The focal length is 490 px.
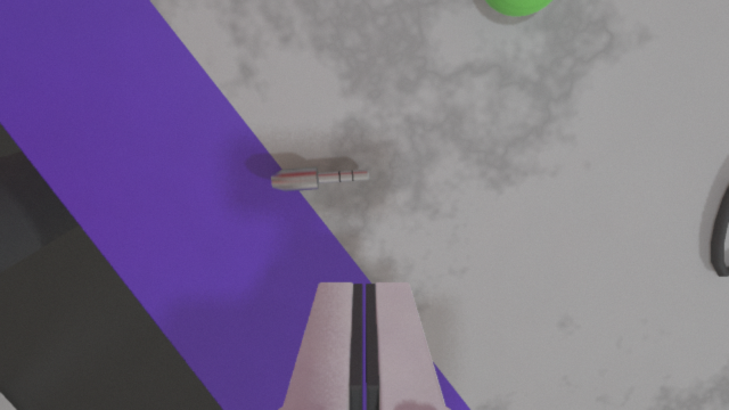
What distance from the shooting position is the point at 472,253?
0.30 meters

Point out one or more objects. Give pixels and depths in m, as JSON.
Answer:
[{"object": "plug", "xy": [312, 178], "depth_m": 0.277}]

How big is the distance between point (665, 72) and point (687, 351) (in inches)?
7.31

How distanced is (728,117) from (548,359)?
182 mm

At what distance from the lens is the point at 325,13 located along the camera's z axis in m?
0.26

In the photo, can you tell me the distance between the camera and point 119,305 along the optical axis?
1231mm

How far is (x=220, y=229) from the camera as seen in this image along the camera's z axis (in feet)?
0.99

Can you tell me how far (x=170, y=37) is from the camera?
268 millimetres

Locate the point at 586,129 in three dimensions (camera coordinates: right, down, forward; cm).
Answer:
(12.8, -4.4, 28.2)

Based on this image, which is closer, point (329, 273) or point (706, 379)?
point (329, 273)

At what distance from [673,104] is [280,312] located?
0.873 feet

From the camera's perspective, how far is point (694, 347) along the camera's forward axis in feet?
1.07

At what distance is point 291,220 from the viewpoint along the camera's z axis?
0.30m

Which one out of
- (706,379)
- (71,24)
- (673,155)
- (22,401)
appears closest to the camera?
(71,24)

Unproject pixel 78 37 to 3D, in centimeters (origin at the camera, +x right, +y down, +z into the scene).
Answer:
(-15.7, -9.2, 26.8)

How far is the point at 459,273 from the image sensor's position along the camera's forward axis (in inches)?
12.17

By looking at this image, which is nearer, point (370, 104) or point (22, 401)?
point (370, 104)

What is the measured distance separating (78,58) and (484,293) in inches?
10.87
